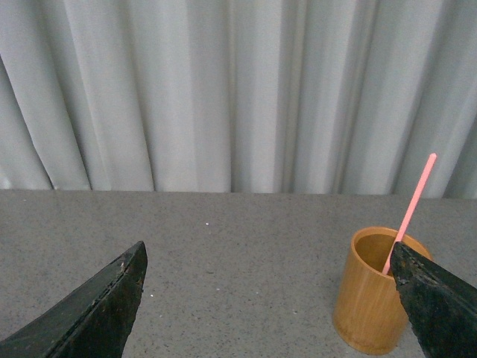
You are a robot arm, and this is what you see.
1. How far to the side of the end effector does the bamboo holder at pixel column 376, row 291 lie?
Right by 13.2 cm.
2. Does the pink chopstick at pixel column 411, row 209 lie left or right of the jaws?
Right.
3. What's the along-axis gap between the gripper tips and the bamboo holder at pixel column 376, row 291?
About 12.9 cm.
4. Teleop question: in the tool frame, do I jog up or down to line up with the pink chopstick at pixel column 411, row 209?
Down.
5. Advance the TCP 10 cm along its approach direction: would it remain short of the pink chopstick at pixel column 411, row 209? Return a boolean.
True
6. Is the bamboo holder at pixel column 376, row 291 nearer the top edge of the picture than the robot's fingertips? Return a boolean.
False.
